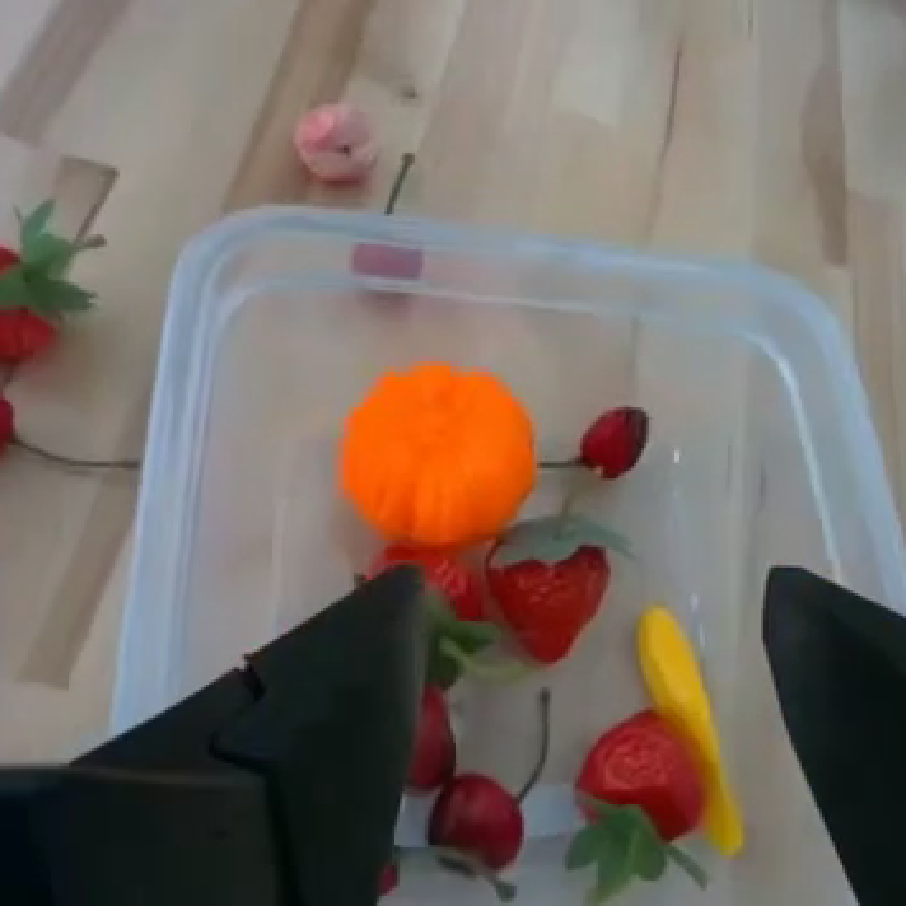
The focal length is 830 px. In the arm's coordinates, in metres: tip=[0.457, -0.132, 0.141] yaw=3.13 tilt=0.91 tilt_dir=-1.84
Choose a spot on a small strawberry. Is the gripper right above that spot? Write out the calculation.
Small strawberry: pixel (548, 571)
Going straight down, the gripper lands at: (413, 759)
Gap right in the image ~ 0.025 m
Gap up in the image ~ 0.040 m
Image right, in the arm's axes = (cos(yaw), sin(yaw)) = (cos(3.13), sin(3.13)) = (-1.000, 0.012)
Image up, in the arm's axes = (-sin(yaw), cos(yaw)) = (-0.012, -1.000)
Move = gap right * image right + gap up * image up = 0.025 * (-1.000, 0.012) + 0.040 * (-0.012, -1.000) = (-0.025, -0.040) m
New position = tip + move = (0.457, -0.132) + (-0.025, -0.040) = (0.432, -0.172) m
Length of the move = sqrt((-0.025)**2 + (-0.040)**2) = 0.047 m
Lined up (within 0.02 m)? 0.047 >= 0.02, so no
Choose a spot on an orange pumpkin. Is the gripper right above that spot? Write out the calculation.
Orange pumpkin: pixel (441, 459)
Going straight down, the gripper lands at: (413, 759)
Gap right in the image ~ -0.007 m, after correcting for the viewing angle (in raw pixels, the point is right of the landing spot)
Gap up in the image ~ 0.063 m
Image right, in the arm's axes = (cos(yaw), sin(yaw)) = (cos(3.13), sin(3.13)) = (-1.000, 0.012)
Image up, in the arm's axes = (-sin(yaw), cos(yaw)) = (-0.012, -1.000)
Move = gap right * image right + gap up * image up = -0.007 * (-1.000, 0.012) + 0.063 * (-0.012, -1.000) = (0.006, -0.063) m
New position = tip + move = (0.457, -0.132) + (0.006, -0.063) = (0.463, -0.195) m
Length of the move = sqrt(0.006**2 + (-0.063)**2) = 0.063 m
Lined up (within 0.02 m)? 0.063 >= 0.02, so no
